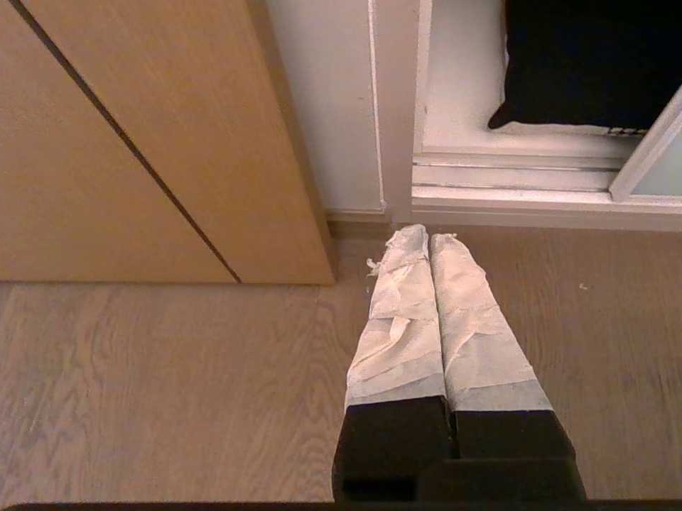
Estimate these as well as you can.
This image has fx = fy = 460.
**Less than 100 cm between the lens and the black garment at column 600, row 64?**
Yes

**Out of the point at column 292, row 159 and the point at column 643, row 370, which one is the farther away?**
I think the point at column 643, row 370.

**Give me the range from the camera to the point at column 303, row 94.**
The point at column 303, row 94 sits about 53 cm away.

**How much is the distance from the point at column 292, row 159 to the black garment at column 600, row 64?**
Approximately 58 cm.

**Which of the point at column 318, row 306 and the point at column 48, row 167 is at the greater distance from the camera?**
That's the point at column 318, row 306.

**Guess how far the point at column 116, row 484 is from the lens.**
It's about 68 cm away.

